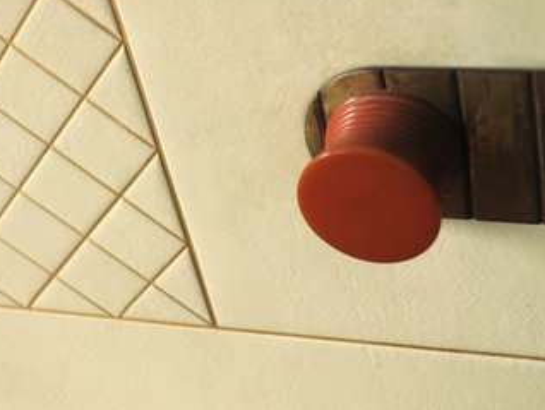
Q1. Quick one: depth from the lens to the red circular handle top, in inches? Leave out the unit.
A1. 9

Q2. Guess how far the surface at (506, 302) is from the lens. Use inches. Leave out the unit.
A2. 11

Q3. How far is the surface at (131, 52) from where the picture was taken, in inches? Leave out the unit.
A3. 11

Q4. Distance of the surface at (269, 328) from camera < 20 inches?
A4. Yes.

